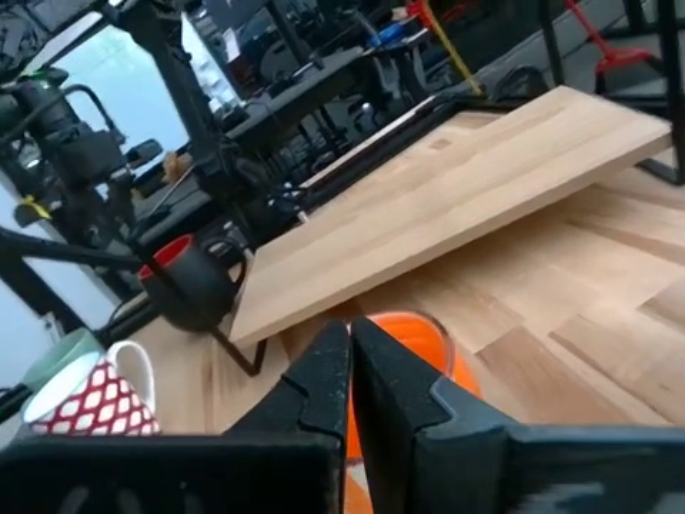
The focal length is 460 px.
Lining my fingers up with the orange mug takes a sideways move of 0.04m to the right.
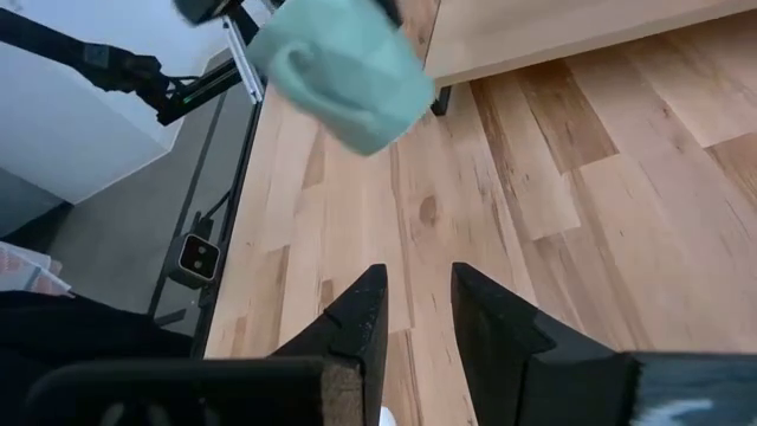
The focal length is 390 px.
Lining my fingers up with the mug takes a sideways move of 0.04m to the left.
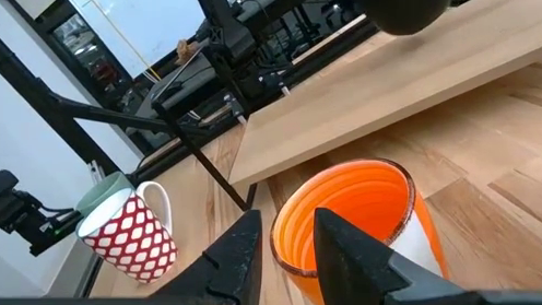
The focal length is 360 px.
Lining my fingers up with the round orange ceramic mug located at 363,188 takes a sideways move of 0.06m to the right.
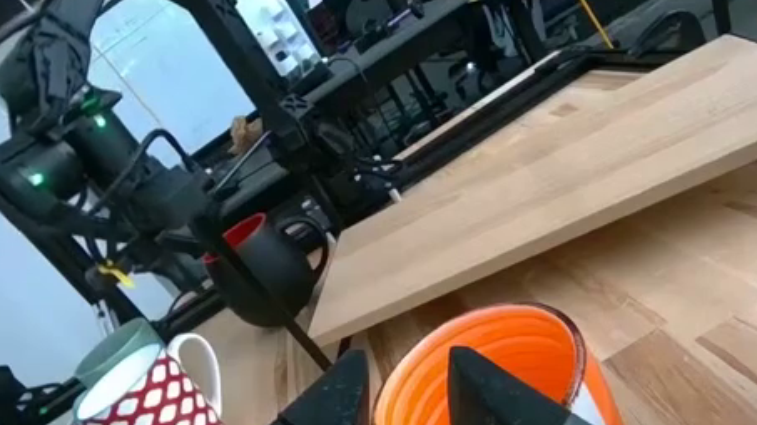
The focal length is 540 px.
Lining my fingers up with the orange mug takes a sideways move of 0.06m to the right.
